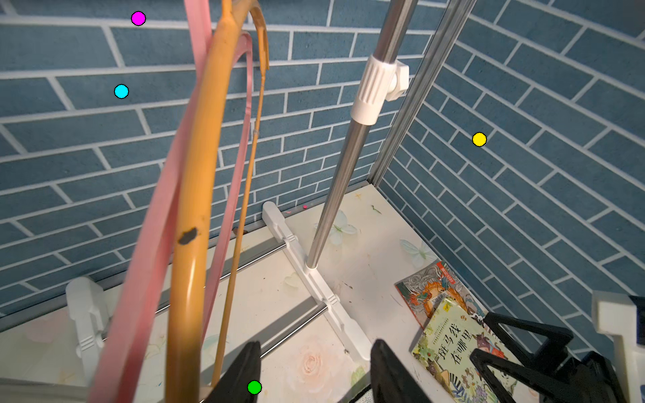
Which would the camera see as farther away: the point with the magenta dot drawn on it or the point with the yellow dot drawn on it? point with the yellow dot drawn on it
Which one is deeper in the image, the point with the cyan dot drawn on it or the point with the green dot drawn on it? point with the cyan dot drawn on it
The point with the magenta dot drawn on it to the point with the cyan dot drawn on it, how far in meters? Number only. 0.078
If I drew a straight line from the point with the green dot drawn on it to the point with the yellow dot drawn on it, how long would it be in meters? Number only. 0.605
